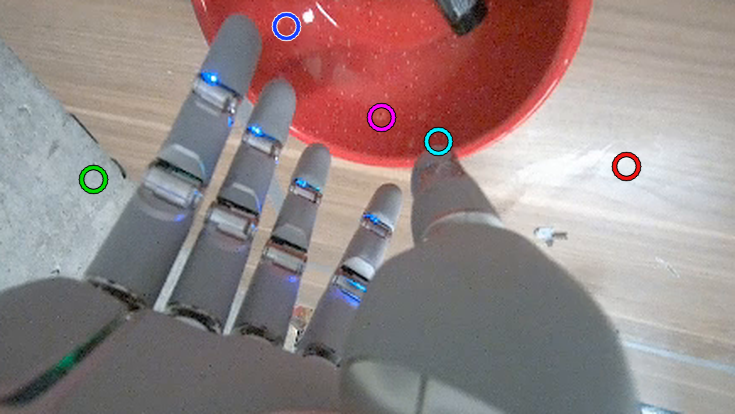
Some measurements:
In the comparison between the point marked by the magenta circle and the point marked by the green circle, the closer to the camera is the point marked by the magenta circle.
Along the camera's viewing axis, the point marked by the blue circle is 0.22 m out.
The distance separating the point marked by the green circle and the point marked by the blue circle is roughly 0.36 m.
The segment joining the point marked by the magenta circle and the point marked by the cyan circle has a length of 0.04 m.
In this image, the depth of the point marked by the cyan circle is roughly 0.22 m.
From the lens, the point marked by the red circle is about 0.27 m away.
